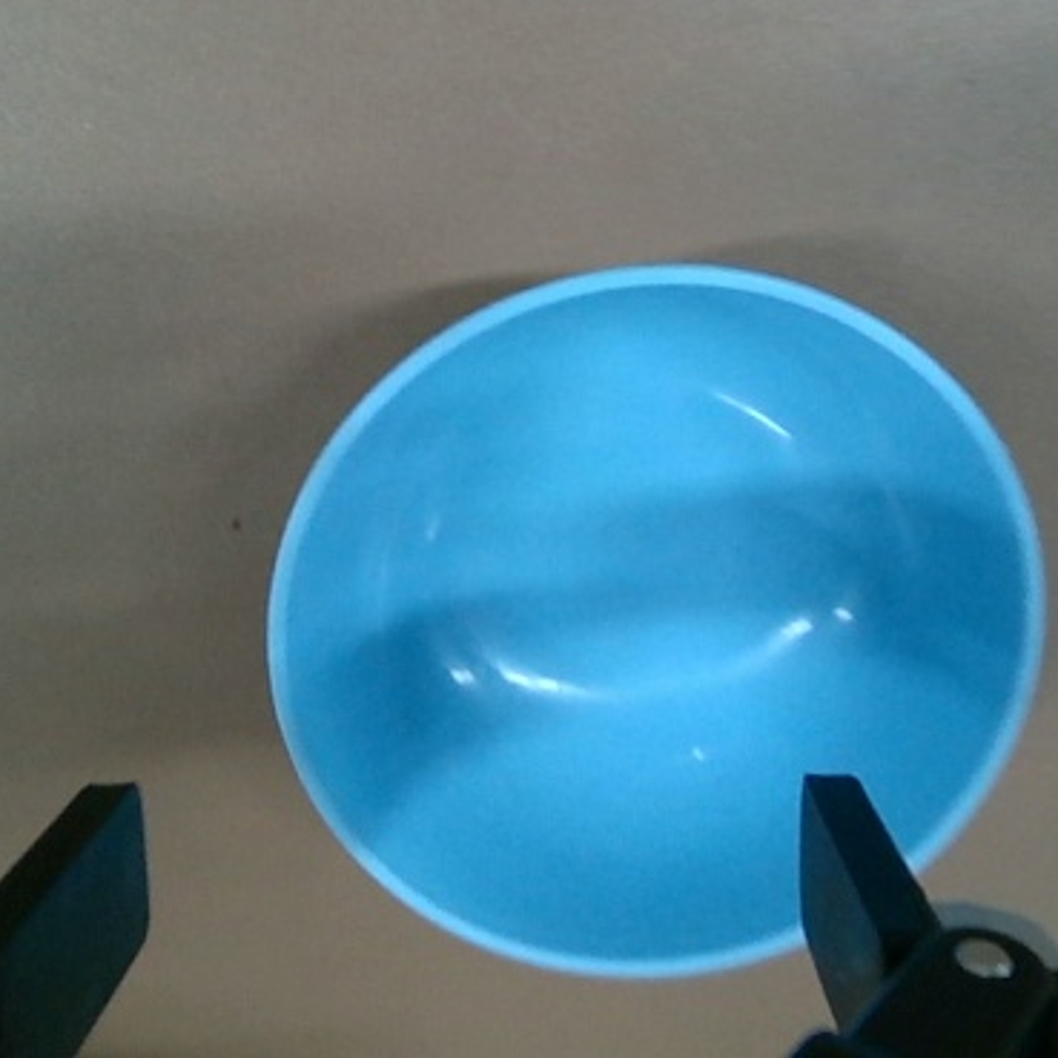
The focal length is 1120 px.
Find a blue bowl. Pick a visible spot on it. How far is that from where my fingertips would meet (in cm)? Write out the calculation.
Where the fingertips would meet: pixel (478, 802), depth ≈ 16.4 cm
Blue bowl: pixel (669, 543), depth ≈ 23.6 cm
Ahead = object depth − fingertip depth = 23.6 − 16.4 = 7.2 cm
Right of the fingertips ≈ 3.6 cm
Down from the fingertips ≈ -2.8 cm
Distance = √(ahead² + right² + down²) = √(7.2² + 3.6² + (-2.8)²) = 8.5 cm
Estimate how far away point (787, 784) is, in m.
0.228
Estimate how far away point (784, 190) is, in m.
0.227
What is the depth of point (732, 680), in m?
0.239
